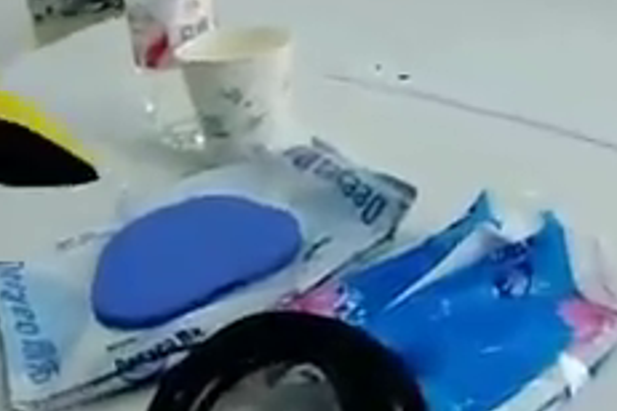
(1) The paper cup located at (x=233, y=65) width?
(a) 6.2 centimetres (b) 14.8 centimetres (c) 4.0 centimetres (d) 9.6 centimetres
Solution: a
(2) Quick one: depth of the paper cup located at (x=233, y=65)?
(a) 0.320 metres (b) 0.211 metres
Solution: a
